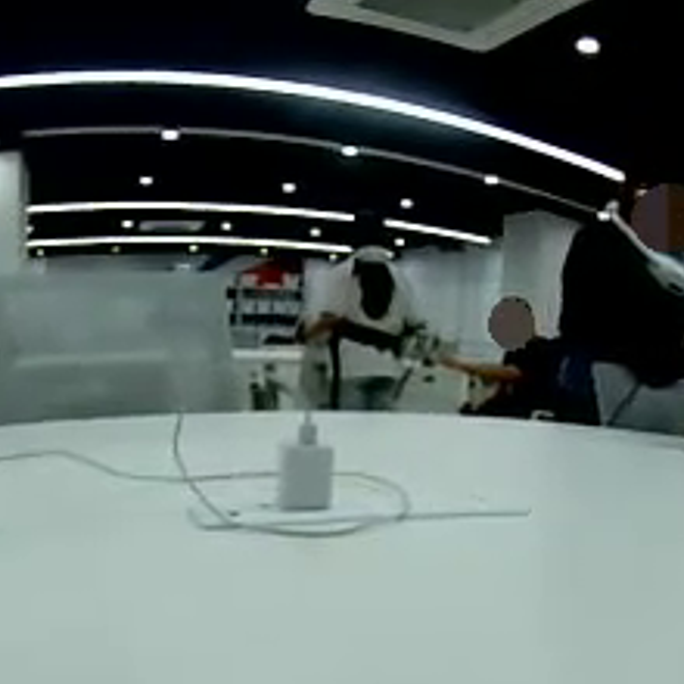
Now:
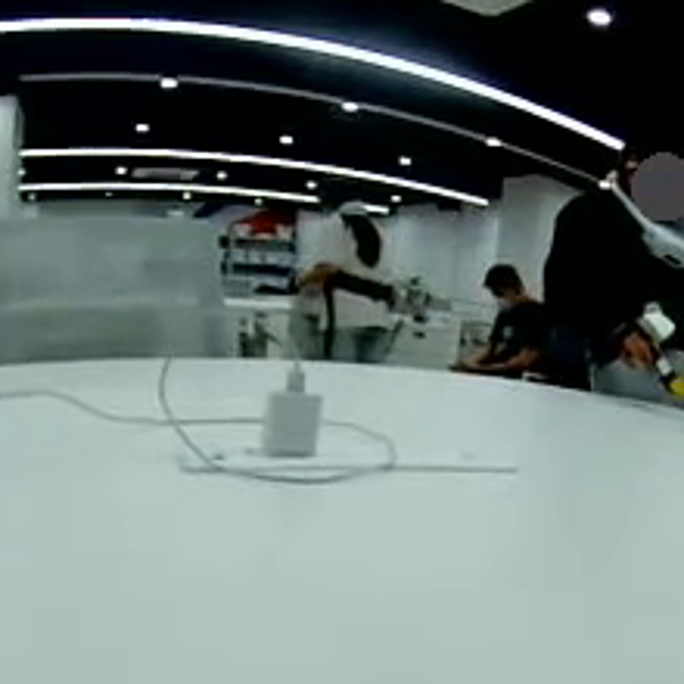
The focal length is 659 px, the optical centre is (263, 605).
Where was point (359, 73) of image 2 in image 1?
[356, 116]
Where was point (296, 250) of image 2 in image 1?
[303, 299]
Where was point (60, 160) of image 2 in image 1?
[66, 215]
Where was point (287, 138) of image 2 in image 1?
[289, 186]
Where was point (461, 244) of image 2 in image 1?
[466, 282]
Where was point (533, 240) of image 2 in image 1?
[538, 275]
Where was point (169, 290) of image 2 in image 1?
[179, 345]
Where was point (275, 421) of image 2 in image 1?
[289, 474]
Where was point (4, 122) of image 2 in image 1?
[10, 179]
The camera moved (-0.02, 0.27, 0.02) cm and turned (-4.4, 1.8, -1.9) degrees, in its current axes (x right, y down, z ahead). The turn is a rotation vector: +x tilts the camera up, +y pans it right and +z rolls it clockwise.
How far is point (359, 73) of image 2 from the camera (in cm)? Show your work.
Same point in image 1: (356, 116)
Lens distortion: too large to triangulate
Estimated depth: about 366.1 cm
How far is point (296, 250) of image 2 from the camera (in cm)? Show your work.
Same point in image 1: (303, 299)
Lens distortion: too large to triangulate
Estimated depth: about 525.7 cm
